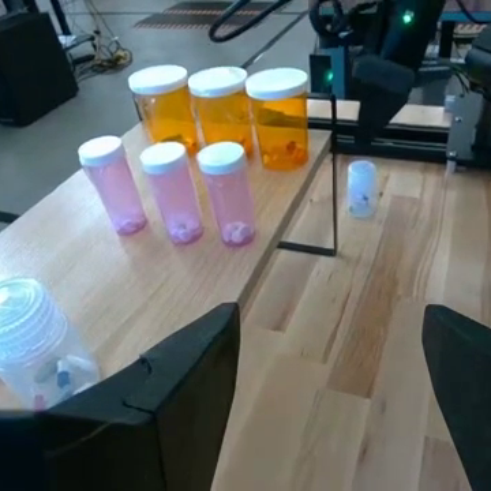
* **claw alignment to the white cap at x=274, y=83 (cm; count left and down as positive):** (+2.9, -5.9)
* **the pink bottle at x=101, y=150 lateral offset from jaws (cm; use signs: + is left):** +13.2
* **end effector to the pink bottle at x=101, y=150 axial (cm):** 17.6
